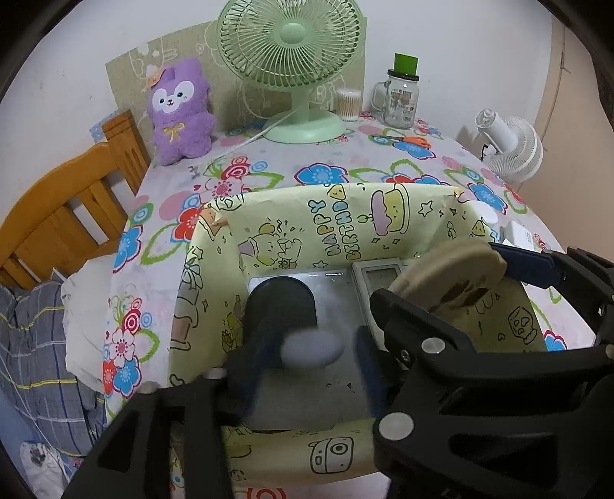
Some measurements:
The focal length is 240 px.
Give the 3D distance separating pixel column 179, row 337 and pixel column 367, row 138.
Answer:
around 18.1 inches
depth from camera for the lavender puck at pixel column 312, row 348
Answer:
around 4.4 inches
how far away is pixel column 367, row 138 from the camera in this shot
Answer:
around 16.0 inches
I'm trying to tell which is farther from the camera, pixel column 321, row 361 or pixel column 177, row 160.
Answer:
pixel column 177, row 160
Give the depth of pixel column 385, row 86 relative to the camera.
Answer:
around 15.3 inches
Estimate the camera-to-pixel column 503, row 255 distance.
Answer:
around 4.1 inches
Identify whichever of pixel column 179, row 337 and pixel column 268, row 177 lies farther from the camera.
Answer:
pixel column 268, row 177
